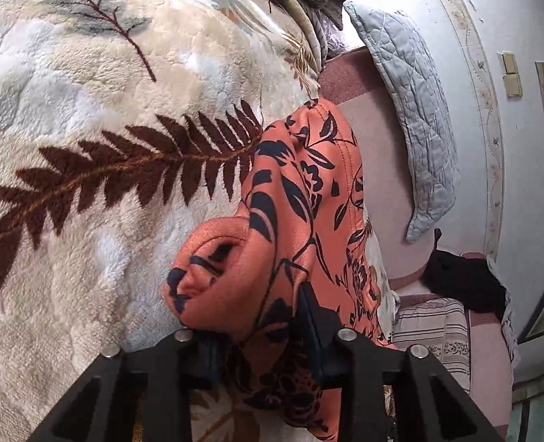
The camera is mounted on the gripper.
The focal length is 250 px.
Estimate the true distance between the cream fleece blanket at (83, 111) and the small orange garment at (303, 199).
The distance is about 108 millimeters.

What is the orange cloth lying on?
The orange cloth is lying on a cream blanket with a leaf pattern.

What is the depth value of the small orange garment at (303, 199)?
About 117 millimeters.

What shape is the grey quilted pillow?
The grey quilted pillow is roughly rectangular.

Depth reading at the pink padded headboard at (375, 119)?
Close to 511 millimeters.

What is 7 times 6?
42

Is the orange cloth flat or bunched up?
The orange cloth is bunched up.

